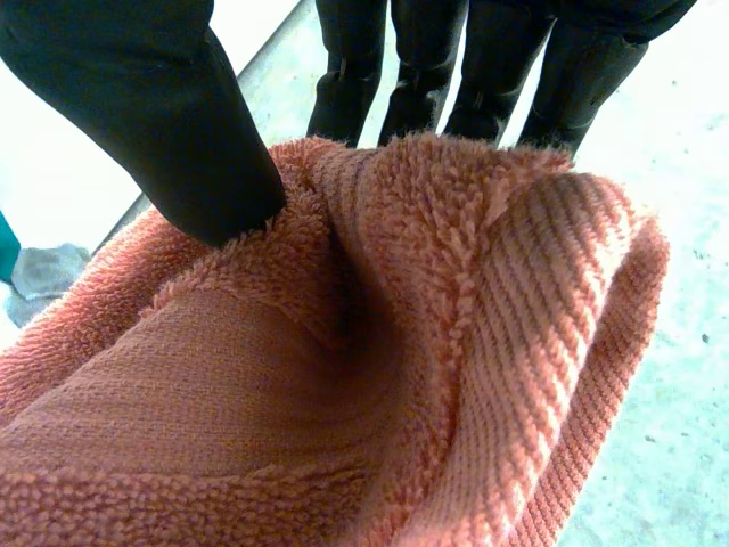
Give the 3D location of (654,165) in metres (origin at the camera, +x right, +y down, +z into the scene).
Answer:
(0.434, -0.154, 0.656)

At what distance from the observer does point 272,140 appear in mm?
890

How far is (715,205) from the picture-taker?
620 millimetres

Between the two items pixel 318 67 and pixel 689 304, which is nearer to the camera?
pixel 689 304

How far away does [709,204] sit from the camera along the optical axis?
2.042 ft

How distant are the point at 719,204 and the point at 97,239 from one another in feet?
3.636

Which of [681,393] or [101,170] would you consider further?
[101,170]

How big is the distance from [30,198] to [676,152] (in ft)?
3.479

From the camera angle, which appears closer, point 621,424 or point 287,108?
point 621,424

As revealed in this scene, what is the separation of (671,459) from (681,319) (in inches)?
7.22

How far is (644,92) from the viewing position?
68.3 centimetres

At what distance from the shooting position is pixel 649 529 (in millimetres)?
566

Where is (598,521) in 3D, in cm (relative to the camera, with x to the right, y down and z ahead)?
(31.3, 33.1, 58.5)

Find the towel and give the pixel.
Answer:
[398,376]

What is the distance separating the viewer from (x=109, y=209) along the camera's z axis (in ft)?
3.031

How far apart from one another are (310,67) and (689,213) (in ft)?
2.324

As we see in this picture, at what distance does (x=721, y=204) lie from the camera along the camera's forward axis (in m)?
0.618

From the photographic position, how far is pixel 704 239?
0.615 metres
